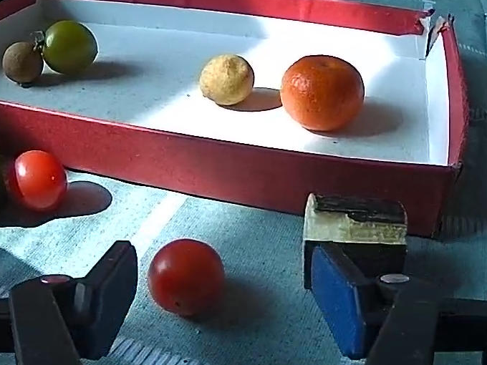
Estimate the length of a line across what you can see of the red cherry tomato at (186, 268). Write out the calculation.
Physical span ≈ 2.7 cm
Opposite edges: (186, 238), (186, 318)
Span in the image = 318 − 238 = 80 px
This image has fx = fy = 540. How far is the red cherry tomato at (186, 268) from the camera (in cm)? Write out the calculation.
Distance from the camera = focal length × physical span ÷ span in the image = 540 × 2.7 ÷ 80 = 18.2 cm
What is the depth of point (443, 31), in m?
0.331
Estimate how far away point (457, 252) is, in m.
0.197
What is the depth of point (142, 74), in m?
0.335
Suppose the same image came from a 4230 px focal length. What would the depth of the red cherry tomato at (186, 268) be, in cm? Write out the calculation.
Distance from the camera = focal length × physical span ÷ span in the image = 4230 × 2.7 ÷ 80 = 142.8 cm
